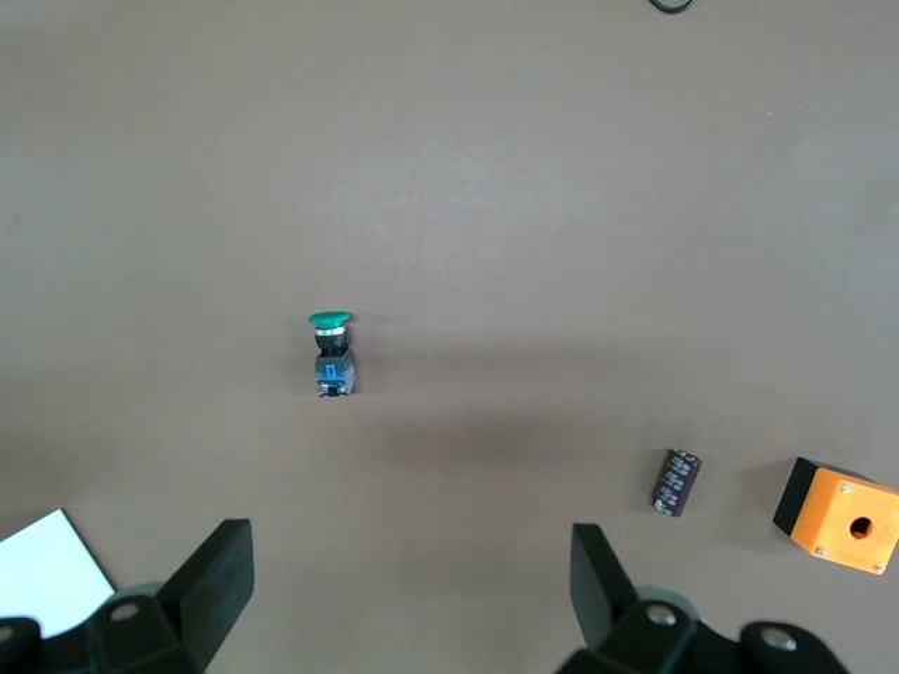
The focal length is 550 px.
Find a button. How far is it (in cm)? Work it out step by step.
Location: (333, 355)
Endpoints: (329, 313), (337, 395)
Apparent size = sqrt((337 - 329)**2 + (395 - 313)**2) = 82 px
Real size ~ 7.9 cm
Depth = focal length * real size / apparent size = 550 * 7.9 / 82 = 53.0 cm
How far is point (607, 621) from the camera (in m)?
0.115
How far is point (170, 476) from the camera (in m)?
0.566
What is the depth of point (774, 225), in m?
0.520
